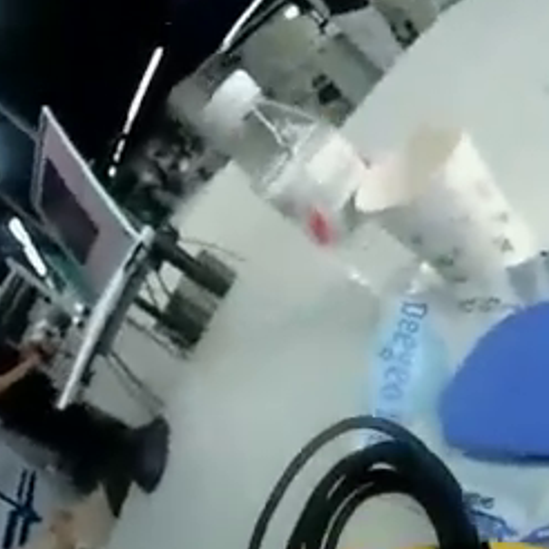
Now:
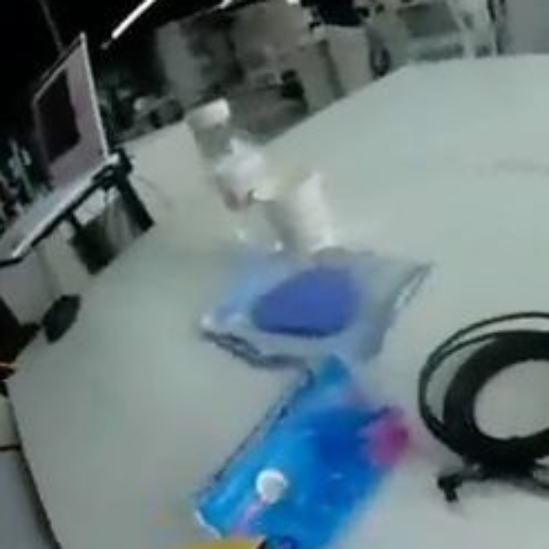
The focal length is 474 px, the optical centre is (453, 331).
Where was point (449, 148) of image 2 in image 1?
out of view
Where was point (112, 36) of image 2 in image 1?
[130, 118]
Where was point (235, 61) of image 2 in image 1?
hidden
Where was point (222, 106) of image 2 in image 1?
[241, 82]
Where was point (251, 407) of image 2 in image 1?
out of view
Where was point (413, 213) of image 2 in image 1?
out of view
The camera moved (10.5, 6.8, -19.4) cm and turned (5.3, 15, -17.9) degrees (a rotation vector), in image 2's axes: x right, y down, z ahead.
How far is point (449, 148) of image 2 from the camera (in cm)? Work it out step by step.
In image 1: out of view, so can't triangulate
Depth by eye ≈ 59.3 cm
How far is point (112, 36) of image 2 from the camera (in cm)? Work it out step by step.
In image 1: (130, 118)
Lens distortion: too large to triangulate
Depth by eye ≈ 331.5 cm
